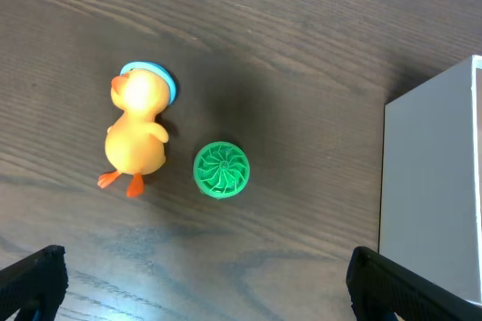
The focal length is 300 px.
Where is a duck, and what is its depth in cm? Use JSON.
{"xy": [143, 92], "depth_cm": 25.5}
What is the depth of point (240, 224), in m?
0.28
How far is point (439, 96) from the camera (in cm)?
26.0
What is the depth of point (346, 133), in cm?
31.8
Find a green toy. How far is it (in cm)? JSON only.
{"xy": [222, 163], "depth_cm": 26.5}
